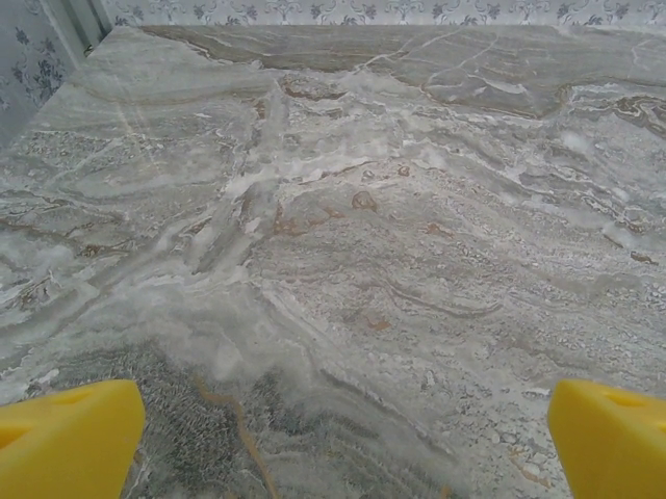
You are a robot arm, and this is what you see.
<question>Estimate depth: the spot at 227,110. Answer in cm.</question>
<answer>28.1 centimeters</answer>
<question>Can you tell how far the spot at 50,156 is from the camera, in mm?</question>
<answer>254 millimeters</answer>
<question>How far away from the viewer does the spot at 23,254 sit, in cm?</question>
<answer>20.5 centimeters</answer>
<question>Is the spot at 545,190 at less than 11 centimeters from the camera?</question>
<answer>No</answer>
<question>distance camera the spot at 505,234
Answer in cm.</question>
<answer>20.6 centimeters</answer>
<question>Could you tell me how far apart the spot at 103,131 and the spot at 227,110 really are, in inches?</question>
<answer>3.2 inches</answer>
